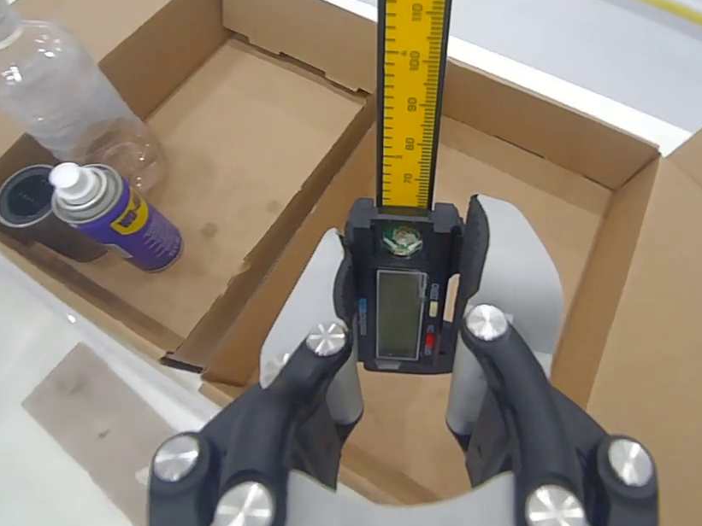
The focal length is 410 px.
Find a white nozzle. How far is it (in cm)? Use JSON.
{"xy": [76, 184], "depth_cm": 23.5}
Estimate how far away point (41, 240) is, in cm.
28.6
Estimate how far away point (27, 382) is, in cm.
29.0
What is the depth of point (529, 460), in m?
0.064
